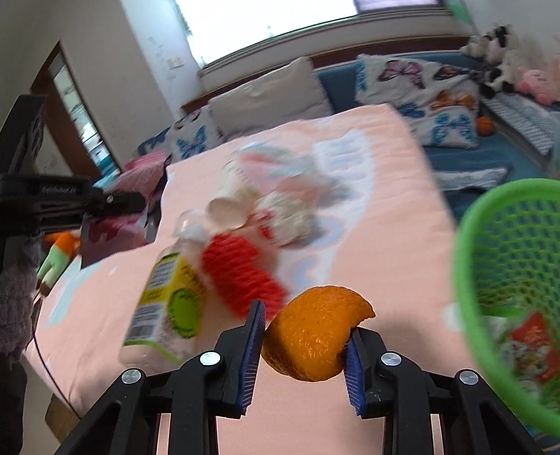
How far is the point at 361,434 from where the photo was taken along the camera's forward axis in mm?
118

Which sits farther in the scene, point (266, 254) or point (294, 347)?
point (266, 254)

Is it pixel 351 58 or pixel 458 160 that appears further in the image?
pixel 351 58

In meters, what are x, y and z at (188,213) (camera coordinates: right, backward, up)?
(-0.109, -0.301, 0.017)

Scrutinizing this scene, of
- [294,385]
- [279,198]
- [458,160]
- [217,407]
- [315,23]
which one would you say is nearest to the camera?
[217,407]

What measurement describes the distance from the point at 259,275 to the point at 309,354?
0.14m

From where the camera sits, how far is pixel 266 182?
0.29 meters

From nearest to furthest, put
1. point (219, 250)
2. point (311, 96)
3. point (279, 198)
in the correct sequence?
point (219, 250), point (279, 198), point (311, 96)

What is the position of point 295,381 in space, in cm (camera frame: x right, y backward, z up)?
(1.0, -16.4, -10.7)

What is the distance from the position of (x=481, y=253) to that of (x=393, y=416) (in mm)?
257

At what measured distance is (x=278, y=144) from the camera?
0.55 meters

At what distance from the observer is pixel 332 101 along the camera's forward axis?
3.915 feet

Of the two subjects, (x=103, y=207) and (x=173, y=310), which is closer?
(x=103, y=207)

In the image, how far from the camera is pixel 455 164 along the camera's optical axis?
0.77 meters

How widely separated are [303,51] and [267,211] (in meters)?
1.93

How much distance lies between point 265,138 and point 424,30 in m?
1.74

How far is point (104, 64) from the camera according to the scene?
1.41m

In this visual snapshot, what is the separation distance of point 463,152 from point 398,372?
1044 mm

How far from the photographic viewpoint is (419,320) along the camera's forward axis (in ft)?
0.53

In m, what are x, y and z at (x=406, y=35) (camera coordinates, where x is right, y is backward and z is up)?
(0.863, -1.378, 1.399)

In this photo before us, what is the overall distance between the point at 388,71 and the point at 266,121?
0.64 m

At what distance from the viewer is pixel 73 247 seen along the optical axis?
574 millimetres

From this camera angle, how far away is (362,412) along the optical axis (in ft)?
0.19
